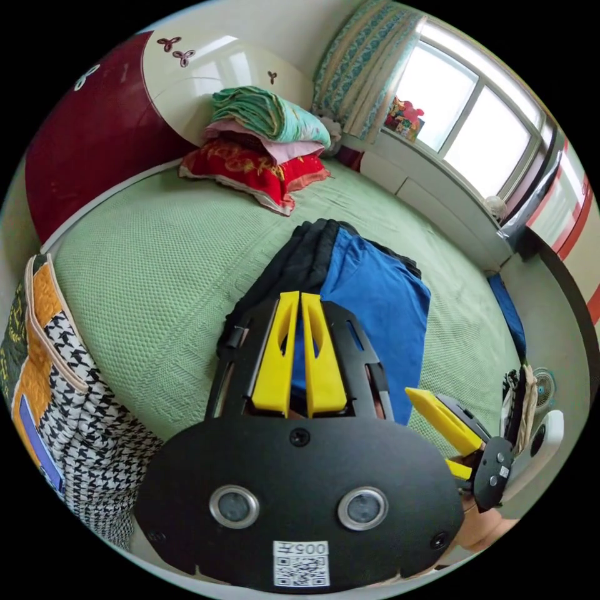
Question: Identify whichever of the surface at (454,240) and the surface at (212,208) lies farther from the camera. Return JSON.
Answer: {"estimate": "surface at (454,240)"}

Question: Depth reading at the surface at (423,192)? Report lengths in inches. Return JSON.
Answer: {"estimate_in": 45.8}

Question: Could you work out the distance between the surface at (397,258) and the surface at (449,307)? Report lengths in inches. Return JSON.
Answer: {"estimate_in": 12.9}

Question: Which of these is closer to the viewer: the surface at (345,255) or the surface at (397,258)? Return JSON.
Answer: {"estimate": "surface at (345,255)"}

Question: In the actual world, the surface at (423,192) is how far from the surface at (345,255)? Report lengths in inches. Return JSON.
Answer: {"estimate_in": 62.1}

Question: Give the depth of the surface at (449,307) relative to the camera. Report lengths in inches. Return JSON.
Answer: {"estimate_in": 20.2}

